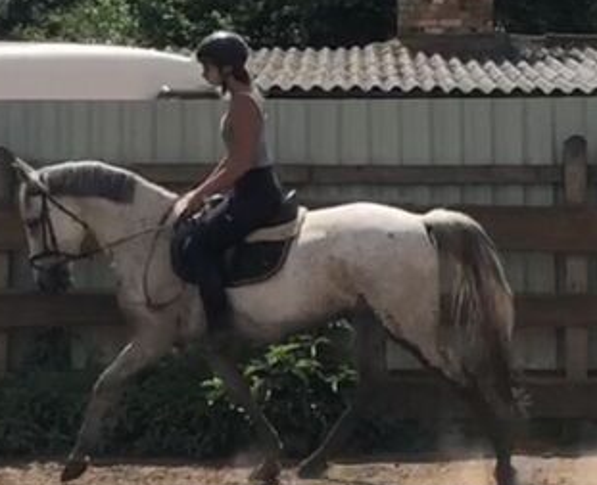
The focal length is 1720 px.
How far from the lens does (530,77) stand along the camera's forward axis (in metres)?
13.3

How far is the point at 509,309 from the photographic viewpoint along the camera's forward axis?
9.24m

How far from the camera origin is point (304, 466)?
9710 mm

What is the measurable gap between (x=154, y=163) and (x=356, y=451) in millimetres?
2314

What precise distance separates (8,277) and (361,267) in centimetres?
295

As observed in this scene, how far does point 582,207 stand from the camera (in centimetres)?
1106

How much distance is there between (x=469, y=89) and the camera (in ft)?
40.7

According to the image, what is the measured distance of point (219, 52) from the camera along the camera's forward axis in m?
8.96

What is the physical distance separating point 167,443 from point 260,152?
2206 mm

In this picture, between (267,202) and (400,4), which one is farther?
(400,4)

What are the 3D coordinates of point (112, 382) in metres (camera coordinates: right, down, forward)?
(-1.03, 0.77, 9.51)

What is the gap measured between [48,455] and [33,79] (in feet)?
11.8

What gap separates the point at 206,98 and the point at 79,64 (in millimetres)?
1289

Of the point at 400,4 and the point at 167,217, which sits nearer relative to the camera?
the point at 167,217

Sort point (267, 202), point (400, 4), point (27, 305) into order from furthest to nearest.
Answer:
point (400, 4)
point (27, 305)
point (267, 202)

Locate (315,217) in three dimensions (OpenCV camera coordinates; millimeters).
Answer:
(95, -136, 9450)

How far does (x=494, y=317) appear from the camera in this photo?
9.19 m

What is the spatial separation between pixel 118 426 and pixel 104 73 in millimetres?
3365

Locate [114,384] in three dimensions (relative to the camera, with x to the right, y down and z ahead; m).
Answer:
(-1.02, 0.78, 9.51)

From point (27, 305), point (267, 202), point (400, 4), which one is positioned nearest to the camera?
point (267, 202)

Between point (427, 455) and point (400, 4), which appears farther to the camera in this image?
point (400, 4)

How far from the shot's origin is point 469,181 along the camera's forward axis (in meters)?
11.2

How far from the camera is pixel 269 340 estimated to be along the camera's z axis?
9493 mm
